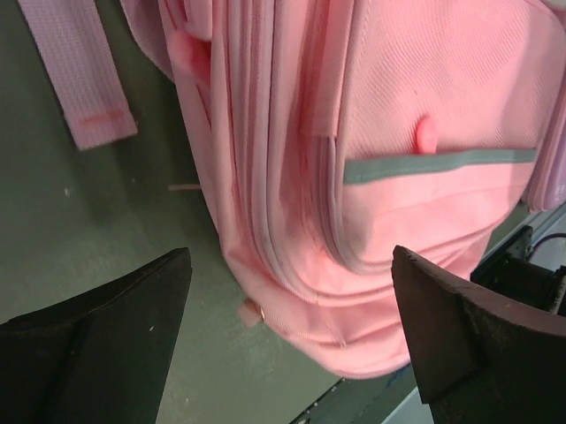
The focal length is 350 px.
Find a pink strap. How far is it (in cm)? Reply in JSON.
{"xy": [79, 71], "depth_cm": 13.9}
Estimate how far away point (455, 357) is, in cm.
9.0
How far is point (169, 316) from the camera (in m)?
0.123
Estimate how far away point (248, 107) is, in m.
0.120
